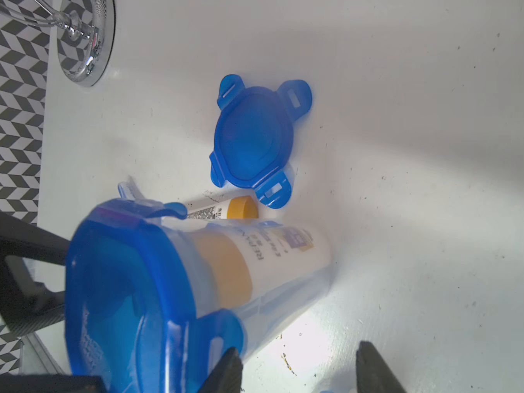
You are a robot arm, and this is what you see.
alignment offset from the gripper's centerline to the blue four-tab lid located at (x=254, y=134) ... 2.8 centimetres to the left, 4.2 centimetres up
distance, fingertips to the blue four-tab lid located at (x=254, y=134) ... 18.3 centimetres
